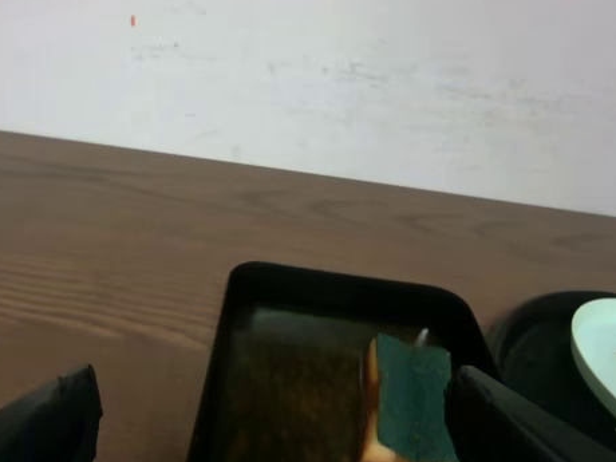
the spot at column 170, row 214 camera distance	18.1in.
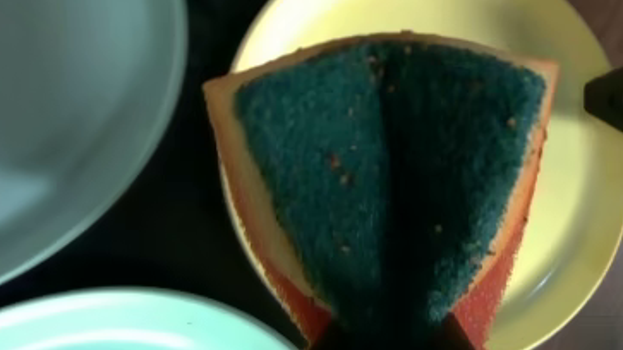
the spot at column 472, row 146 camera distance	3.2in.
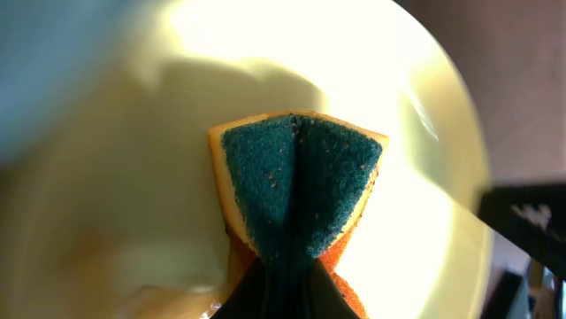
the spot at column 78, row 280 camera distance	3.2in.
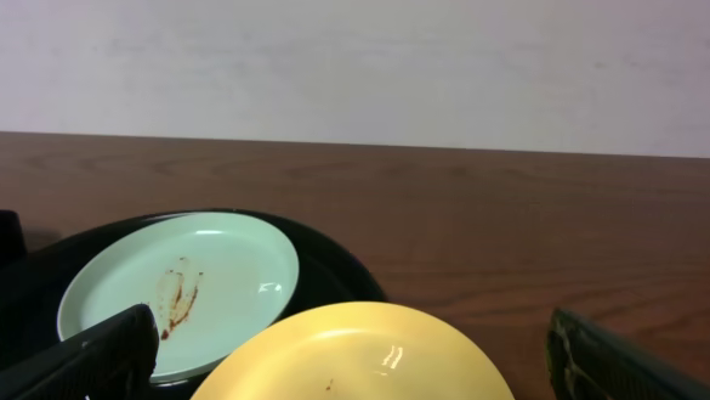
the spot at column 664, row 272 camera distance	14.7in.
